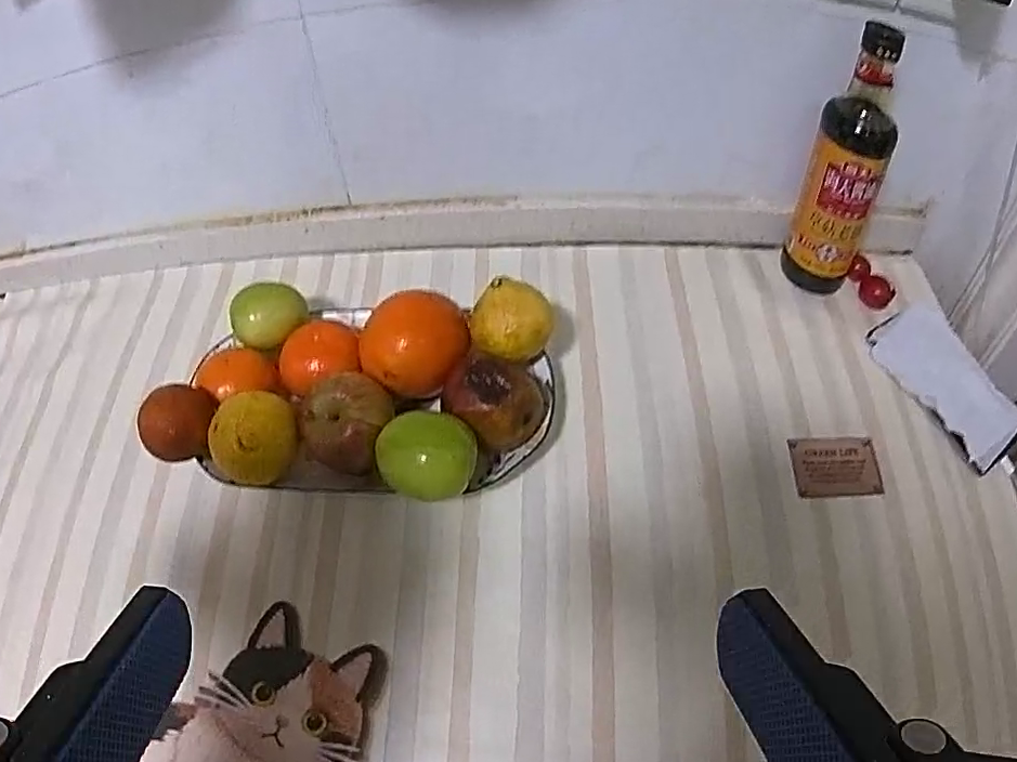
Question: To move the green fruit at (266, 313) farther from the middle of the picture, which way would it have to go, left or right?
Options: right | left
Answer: left

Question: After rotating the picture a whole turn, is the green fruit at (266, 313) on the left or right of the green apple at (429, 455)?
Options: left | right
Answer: left

